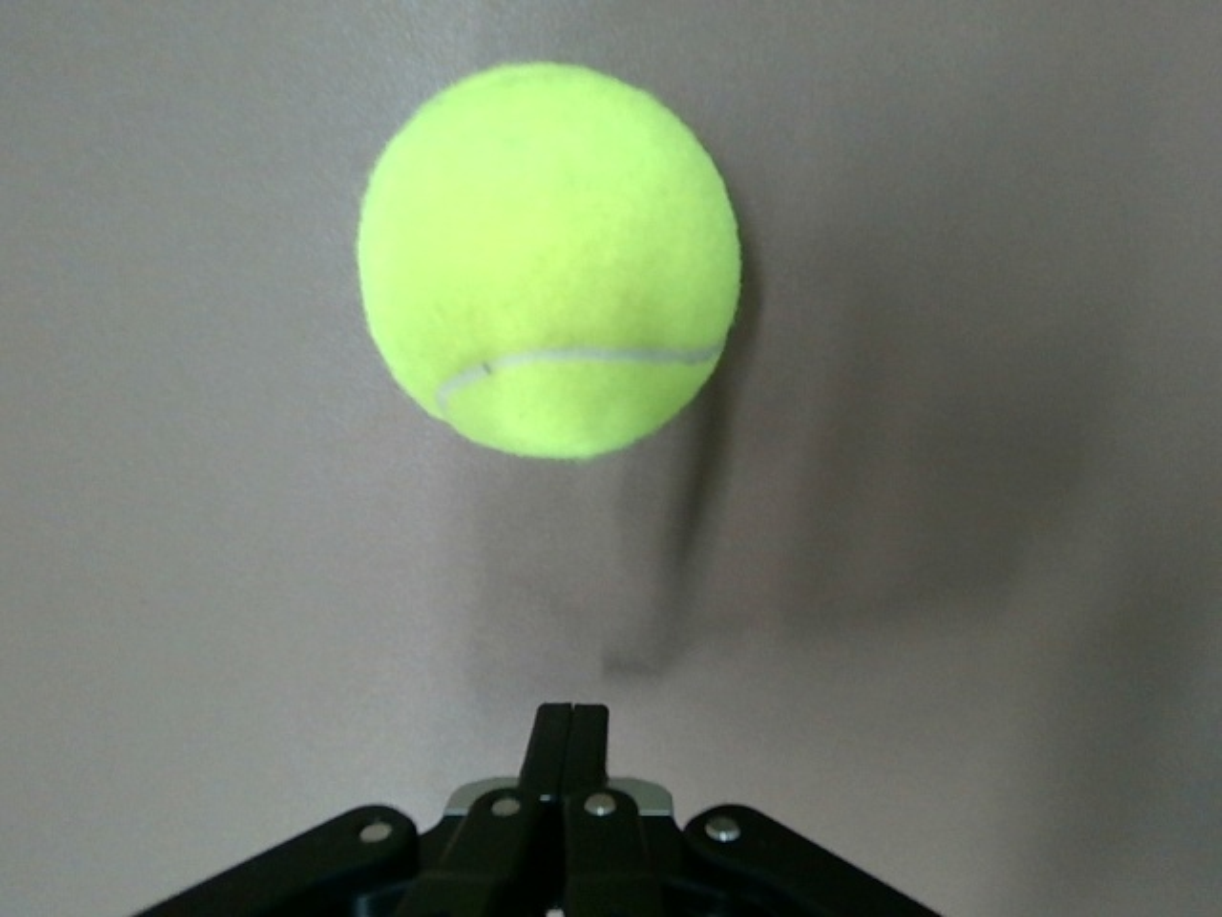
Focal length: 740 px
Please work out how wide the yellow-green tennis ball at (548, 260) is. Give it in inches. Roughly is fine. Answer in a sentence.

The yellow-green tennis ball at (548, 260) measures 3in across.

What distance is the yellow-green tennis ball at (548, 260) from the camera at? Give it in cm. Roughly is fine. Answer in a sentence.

The yellow-green tennis ball at (548, 260) sits 12cm from the camera.

